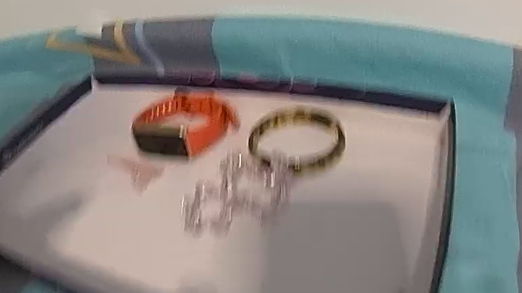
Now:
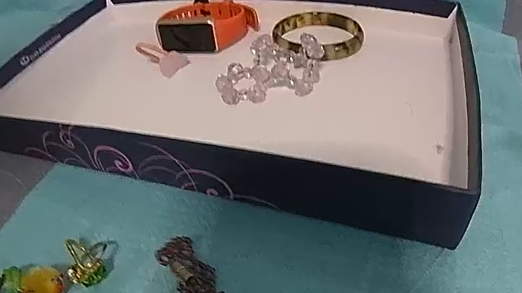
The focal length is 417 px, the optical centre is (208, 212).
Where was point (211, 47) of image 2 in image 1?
[185, 155]
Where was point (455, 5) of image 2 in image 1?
[448, 104]
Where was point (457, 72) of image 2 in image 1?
[440, 195]
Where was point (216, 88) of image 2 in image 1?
[181, 213]
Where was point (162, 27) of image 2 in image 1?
[136, 133]
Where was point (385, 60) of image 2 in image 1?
[366, 171]
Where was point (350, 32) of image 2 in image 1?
[332, 139]
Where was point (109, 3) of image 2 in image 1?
[95, 86]
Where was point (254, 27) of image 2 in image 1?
[234, 125]
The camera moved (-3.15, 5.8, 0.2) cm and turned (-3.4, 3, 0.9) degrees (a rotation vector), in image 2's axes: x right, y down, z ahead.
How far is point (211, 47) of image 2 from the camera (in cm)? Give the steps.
In image 1: (185, 155)
Lens distortion: too large to triangulate
Depth ~ 26.2 cm
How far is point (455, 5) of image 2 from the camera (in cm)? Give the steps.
In image 1: (448, 104)
Lens distortion: too large to triangulate
Depth ~ 21.6 cm
